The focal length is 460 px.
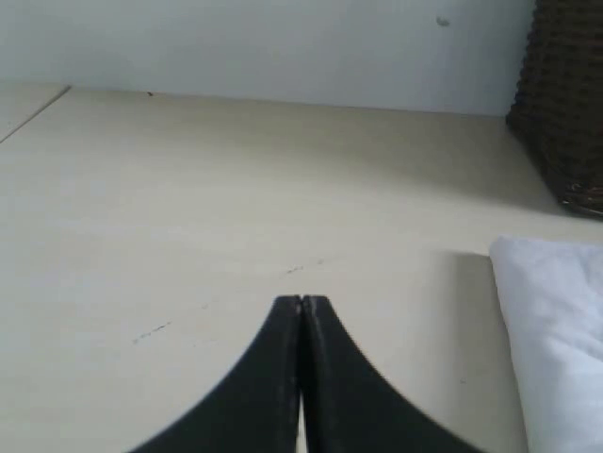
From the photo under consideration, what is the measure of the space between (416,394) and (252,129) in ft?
1.31

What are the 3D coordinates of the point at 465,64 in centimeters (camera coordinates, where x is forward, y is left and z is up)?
(63.8, -22.7, 19.2)

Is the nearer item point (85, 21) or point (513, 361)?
point (513, 361)

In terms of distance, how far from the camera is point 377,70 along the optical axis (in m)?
0.65

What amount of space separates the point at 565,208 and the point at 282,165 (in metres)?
0.30

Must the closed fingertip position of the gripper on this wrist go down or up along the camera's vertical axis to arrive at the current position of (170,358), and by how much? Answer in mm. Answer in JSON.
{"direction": "down", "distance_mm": 71}

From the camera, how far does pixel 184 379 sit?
30.2 cm

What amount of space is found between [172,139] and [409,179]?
0.29m

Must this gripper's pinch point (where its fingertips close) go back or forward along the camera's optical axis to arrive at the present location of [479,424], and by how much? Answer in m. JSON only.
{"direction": "forward", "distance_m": 0.165}

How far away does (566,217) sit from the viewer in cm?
46.9

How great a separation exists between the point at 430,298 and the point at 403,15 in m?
0.40

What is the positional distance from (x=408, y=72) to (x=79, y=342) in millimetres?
527

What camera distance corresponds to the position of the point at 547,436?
252mm

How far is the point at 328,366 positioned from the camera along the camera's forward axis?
0.08m

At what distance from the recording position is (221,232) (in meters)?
0.43

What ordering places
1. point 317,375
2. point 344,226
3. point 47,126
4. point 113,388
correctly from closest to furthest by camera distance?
point 317,375, point 113,388, point 344,226, point 47,126

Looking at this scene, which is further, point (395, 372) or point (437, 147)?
point (437, 147)

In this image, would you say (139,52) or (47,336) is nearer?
(47,336)

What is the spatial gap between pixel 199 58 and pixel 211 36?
37 mm

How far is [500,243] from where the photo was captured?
0.38 meters

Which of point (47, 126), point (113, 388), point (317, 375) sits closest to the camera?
point (317, 375)

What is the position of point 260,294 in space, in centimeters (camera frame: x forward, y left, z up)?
(36.5, 3.1, -7.0)

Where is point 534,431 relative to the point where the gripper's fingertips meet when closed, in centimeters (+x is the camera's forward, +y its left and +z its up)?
(14.1, -12.9, -9.4)

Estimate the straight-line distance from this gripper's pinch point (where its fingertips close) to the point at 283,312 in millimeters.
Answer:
19

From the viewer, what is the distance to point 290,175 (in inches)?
20.30

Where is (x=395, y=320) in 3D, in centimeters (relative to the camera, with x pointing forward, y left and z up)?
(35.0, -7.2, -8.6)

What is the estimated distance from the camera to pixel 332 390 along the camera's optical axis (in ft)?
0.24
